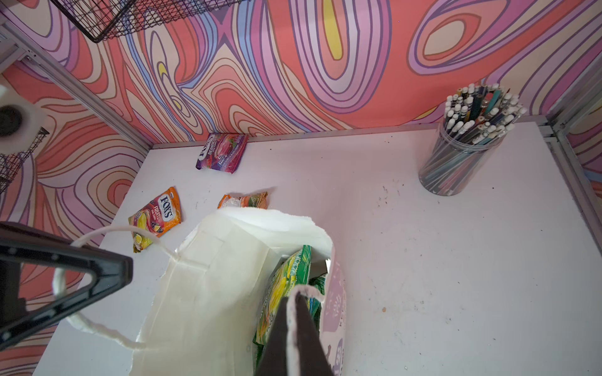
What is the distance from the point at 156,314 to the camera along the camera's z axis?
0.196m

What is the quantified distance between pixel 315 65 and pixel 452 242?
435 millimetres

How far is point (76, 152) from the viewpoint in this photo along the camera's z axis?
0.639m

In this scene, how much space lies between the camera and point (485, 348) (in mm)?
314

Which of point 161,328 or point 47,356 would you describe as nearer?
point 161,328

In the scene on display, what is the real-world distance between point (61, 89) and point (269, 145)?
2.011ft

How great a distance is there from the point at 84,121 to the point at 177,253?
0.735 metres

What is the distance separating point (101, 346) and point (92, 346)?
28mm

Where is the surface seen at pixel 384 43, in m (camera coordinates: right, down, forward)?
(0.189, -0.265, 0.412)

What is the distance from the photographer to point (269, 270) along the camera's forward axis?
0.284 m

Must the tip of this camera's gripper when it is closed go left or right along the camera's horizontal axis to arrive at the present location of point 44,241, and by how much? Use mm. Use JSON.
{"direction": "left", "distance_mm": 132}

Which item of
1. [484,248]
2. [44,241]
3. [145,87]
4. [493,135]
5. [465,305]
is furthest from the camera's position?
[145,87]

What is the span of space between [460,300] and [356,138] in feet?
1.238

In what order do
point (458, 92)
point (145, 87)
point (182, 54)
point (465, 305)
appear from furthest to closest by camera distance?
point (145, 87) > point (182, 54) > point (465, 305) > point (458, 92)

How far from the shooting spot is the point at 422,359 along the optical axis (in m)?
0.327

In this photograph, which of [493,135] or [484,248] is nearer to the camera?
[493,135]

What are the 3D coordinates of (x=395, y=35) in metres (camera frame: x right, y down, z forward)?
(0.204, -0.269, 0.399)

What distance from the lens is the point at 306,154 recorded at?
1.897 feet

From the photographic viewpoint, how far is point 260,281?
0.282m

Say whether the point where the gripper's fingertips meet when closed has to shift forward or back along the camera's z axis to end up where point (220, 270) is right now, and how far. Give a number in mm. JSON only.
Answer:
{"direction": "forward", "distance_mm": 146}

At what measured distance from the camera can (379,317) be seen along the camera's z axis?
1.202 ft

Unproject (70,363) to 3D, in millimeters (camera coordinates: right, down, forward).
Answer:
(-508, 385, 490)

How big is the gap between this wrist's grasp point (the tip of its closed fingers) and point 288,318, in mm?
19

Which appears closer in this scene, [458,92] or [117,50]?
[458,92]

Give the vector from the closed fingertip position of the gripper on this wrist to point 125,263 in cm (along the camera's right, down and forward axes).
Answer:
(-9.6, -0.8, 3.1)

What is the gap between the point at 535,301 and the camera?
1.058ft

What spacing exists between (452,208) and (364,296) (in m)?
0.237
